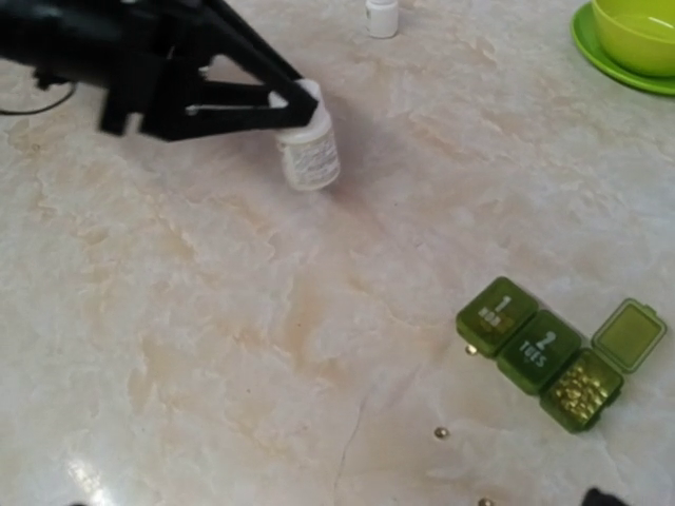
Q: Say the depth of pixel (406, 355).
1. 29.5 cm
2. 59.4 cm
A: 1
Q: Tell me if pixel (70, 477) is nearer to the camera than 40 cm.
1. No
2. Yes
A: 2
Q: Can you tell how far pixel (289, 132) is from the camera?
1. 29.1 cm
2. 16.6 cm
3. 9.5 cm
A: 1
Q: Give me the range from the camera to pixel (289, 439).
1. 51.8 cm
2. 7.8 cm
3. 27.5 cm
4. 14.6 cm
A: 3
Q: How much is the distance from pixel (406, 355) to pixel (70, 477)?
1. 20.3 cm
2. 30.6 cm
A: 1
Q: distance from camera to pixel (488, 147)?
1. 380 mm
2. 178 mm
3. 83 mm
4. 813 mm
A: 1
